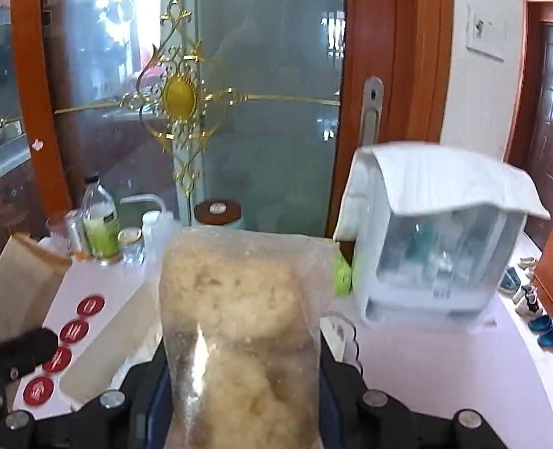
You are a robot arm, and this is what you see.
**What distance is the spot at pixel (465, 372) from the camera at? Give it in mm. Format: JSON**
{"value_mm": 446}

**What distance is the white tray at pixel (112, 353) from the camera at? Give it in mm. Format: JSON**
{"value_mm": 401}

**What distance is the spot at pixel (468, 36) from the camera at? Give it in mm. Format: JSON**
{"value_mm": 437}

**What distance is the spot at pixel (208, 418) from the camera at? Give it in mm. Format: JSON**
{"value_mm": 83}

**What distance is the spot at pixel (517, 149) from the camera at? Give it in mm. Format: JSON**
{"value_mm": 2400}

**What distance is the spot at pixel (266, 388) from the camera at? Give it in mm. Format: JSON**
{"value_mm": 86}

